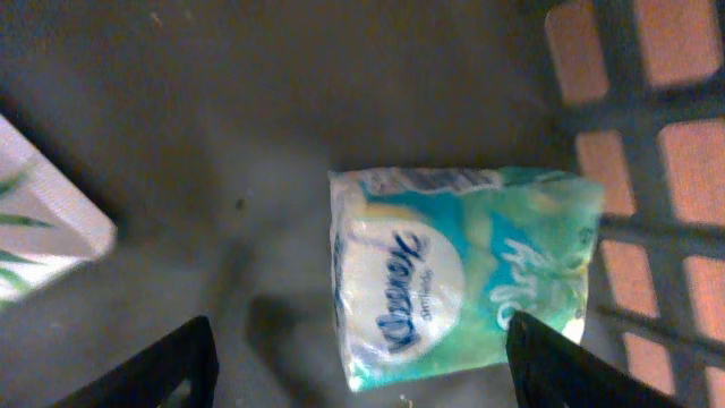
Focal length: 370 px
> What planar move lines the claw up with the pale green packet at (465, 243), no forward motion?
Right: 26 mm and up: 24 mm.
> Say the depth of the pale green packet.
89 mm.
